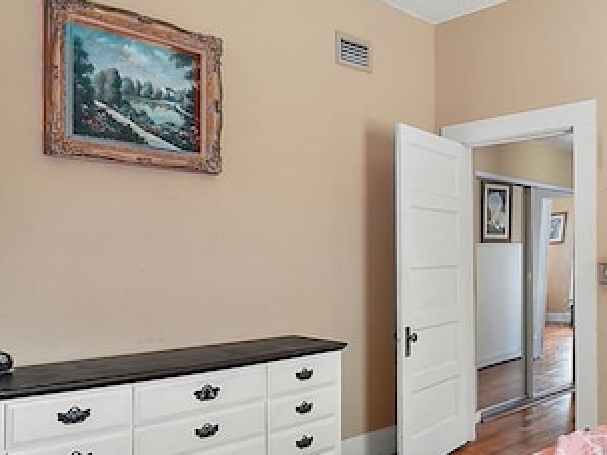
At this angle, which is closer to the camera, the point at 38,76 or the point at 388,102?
the point at 38,76

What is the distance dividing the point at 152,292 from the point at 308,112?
135 centimetres

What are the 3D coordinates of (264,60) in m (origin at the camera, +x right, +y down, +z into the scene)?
(-0.18, -0.89, 3.34)

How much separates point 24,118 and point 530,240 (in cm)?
417

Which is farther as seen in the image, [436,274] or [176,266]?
[436,274]

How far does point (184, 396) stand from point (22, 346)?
2.18 ft

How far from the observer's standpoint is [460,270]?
3.88 m

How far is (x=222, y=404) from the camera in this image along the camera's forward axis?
8.49ft

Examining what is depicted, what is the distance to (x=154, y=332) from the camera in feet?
9.50

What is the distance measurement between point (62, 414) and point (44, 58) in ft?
4.69

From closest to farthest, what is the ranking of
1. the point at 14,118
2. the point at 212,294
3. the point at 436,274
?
the point at 14,118 < the point at 212,294 < the point at 436,274

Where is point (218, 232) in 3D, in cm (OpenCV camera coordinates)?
(-40, 3, 312)

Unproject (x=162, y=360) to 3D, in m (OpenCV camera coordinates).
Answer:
(-0.58, 0.58, 2.67)

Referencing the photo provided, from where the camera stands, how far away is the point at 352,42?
3705 mm

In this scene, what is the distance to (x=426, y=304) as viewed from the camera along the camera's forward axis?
353 cm

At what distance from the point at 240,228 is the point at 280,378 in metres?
0.83

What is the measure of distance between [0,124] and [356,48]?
2.01 m

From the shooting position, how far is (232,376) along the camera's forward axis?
263cm

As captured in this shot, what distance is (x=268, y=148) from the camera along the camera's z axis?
3324 mm

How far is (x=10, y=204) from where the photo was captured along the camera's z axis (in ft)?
8.49

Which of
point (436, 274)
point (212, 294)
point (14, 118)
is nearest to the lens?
point (14, 118)

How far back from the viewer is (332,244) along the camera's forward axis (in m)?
3.58

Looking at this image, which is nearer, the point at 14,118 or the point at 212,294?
the point at 14,118
